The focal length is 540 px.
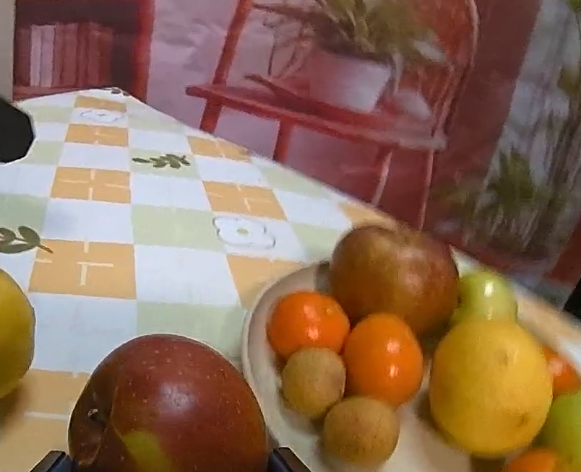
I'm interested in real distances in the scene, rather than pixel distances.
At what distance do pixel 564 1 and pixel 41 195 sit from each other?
0.965 m

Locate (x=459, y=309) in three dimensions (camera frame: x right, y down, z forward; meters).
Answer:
(0.089, 0.034, 0.269)

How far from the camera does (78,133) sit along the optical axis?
453 mm

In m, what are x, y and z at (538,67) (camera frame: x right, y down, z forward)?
(0.478, -0.331, 0.914)

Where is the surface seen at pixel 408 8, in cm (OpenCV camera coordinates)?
(20.8, -37.8, 82.5)

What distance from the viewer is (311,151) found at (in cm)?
92.0

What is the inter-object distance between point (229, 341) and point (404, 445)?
96 millimetres

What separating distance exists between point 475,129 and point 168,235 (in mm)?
788

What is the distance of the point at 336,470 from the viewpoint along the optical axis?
0.631ft

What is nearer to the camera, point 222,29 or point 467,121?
point 222,29

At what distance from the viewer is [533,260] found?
1.130 meters

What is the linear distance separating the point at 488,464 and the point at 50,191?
31.4 cm

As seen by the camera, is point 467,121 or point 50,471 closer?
point 50,471

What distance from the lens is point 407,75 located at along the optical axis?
88.4cm

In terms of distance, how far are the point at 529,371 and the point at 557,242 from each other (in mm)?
1055

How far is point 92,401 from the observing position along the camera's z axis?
118 mm

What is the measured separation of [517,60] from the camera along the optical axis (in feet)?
2.963

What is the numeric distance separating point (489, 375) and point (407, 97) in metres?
0.776

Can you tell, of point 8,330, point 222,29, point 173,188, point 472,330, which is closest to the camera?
point 8,330

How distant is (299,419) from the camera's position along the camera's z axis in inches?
8.33

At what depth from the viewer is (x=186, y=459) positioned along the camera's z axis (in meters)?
0.110

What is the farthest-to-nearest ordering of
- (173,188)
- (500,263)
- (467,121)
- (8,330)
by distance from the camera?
1. (500,263)
2. (467,121)
3. (173,188)
4. (8,330)

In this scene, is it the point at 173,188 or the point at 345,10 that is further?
the point at 345,10
